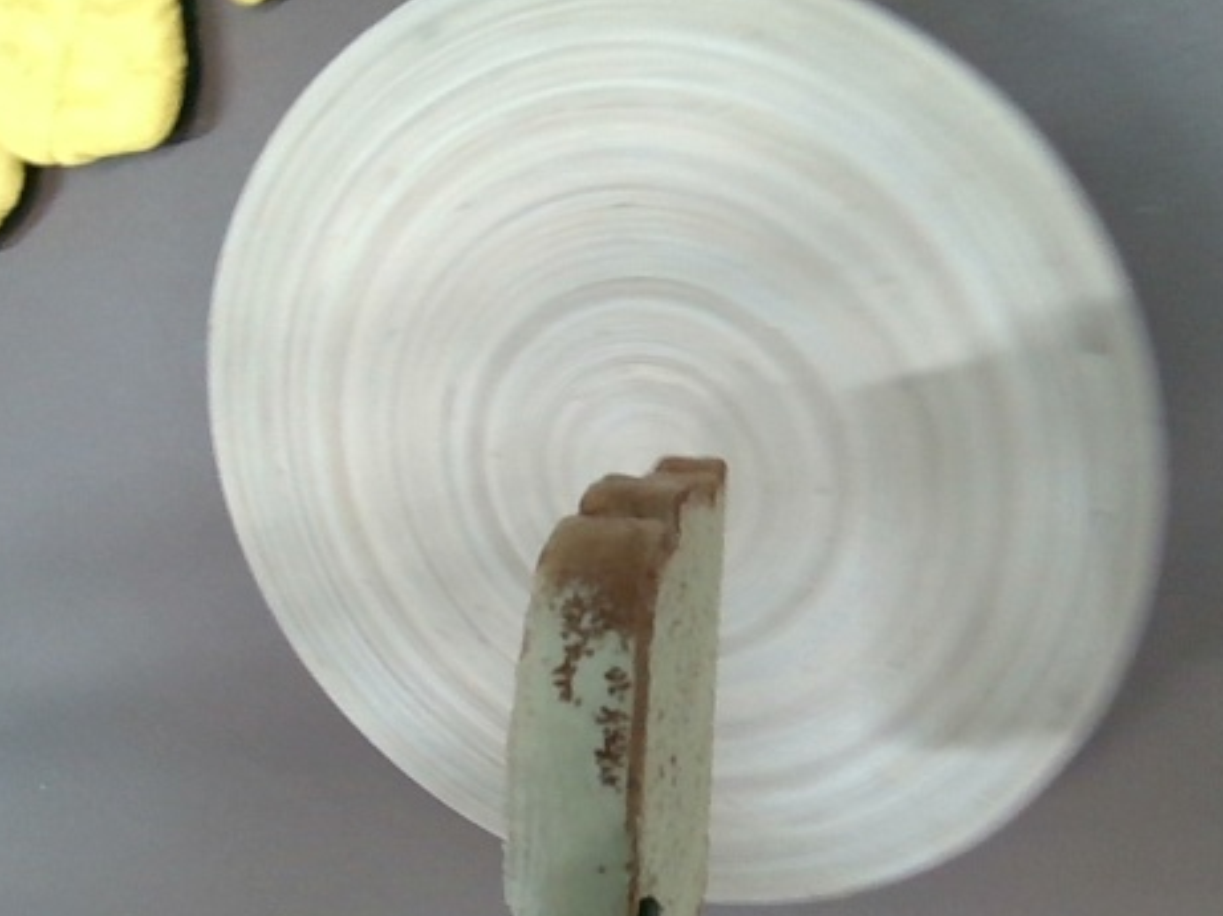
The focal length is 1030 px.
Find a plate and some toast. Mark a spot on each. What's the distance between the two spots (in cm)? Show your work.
Plate: pixel (913, 288), depth ≈ 27.5 cm
Toast: pixel (616, 736), depth ≈ 13.3 cm
Difference in the image plane ≈ 12.4 cm
Depth difference = 27.5 - 13.3 = 14.2 cm
Straight-line distance = √(difference in the image plane² + depth difference²) = √(12.4² + 14.2²) = 18.9 cm
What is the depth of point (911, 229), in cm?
26.6
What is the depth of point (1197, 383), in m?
0.285
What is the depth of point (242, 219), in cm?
32.2
